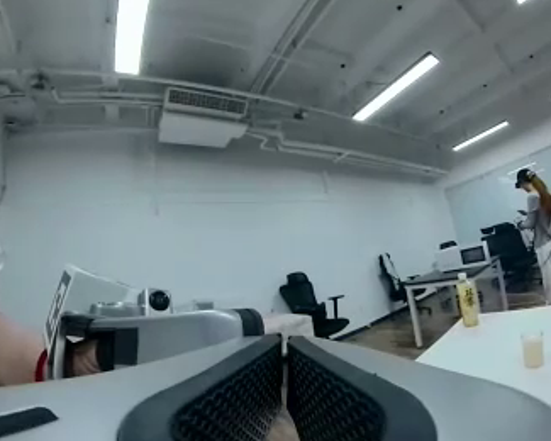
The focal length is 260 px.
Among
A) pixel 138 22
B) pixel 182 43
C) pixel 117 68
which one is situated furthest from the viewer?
pixel 182 43

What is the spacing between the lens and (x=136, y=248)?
248.7 cm

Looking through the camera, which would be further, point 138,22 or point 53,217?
point 53,217

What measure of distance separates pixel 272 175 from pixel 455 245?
330.7 cm

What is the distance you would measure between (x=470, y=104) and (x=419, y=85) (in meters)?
1.515

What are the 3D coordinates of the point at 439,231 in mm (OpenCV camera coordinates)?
(3847, 283, 5357)

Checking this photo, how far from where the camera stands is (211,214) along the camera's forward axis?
2973mm

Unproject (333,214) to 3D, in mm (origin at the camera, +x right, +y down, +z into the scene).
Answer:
(890, -88, 3879)

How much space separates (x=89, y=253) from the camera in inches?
88.59

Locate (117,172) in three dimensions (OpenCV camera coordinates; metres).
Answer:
(-1.756, -0.525, 2.573)

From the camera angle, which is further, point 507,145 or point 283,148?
point 507,145

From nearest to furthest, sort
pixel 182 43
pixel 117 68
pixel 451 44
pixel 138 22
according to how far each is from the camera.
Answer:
pixel 138 22 → pixel 117 68 → pixel 182 43 → pixel 451 44

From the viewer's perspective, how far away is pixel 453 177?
5.346 metres

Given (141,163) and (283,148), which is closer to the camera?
(141,163)

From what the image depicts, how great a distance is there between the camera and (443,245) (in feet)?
13.309

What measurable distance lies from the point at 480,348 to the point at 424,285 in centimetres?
197.1

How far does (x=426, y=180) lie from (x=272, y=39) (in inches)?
203.58

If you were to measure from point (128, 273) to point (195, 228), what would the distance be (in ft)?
2.877

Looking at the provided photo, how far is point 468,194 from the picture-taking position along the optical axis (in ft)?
16.532

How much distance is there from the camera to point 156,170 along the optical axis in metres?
2.789

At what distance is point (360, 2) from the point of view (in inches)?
80.67

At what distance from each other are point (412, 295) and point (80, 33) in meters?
4.246

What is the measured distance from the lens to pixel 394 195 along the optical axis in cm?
479.4
